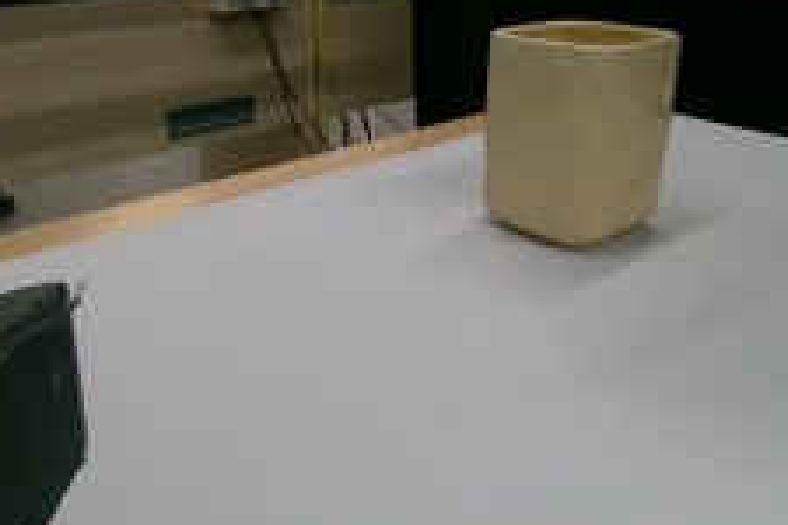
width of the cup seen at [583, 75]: 10.0 cm
